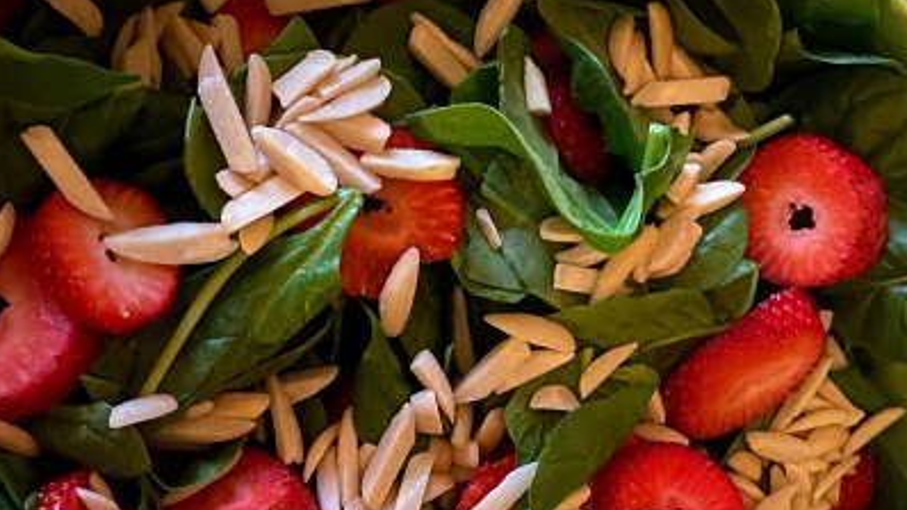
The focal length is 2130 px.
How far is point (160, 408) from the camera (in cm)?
38.9
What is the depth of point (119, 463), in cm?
39.0
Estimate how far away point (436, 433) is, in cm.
41.9
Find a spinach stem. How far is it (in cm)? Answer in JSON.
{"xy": [219, 285], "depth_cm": 39.5}
